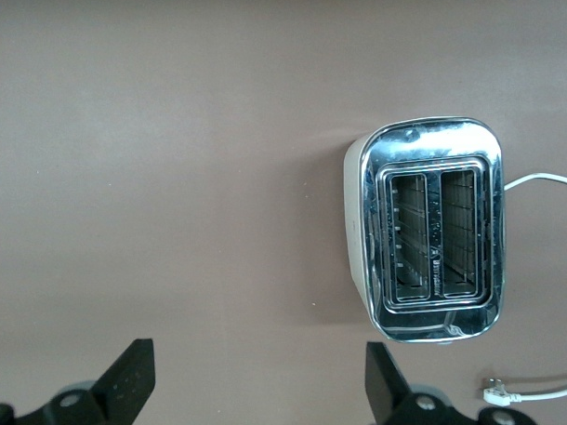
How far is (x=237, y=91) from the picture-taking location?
55.1 cm

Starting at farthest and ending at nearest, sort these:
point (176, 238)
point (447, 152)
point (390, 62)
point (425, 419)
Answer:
point (176, 238) > point (390, 62) > point (447, 152) > point (425, 419)

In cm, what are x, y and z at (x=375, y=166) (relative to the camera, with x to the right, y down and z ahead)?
(9.7, -4.9, 37.8)

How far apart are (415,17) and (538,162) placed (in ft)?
0.946

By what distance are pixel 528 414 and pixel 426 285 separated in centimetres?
40.1

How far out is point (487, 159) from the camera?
14.59 inches

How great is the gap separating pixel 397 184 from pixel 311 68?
0.219 m

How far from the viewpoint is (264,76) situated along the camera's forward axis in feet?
1.793

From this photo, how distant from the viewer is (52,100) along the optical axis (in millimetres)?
566

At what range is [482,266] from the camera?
0.392 m

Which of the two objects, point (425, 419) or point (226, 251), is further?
point (226, 251)

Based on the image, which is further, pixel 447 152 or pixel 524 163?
pixel 524 163

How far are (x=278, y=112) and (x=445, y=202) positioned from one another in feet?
0.900

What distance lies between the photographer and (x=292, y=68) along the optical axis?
21.38 inches

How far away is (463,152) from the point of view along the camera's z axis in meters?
0.371

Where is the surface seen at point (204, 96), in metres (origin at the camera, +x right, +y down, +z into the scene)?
(-0.122, -0.178, 0.554)

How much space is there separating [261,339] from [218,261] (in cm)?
15.1

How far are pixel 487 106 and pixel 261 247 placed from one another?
1.335 ft

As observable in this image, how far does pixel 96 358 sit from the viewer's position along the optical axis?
616 mm

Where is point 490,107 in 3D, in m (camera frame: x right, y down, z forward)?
(0.311, -0.158, 0.536)

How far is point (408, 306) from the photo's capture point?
399 mm

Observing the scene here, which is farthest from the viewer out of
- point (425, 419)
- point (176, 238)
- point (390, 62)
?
point (176, 238)
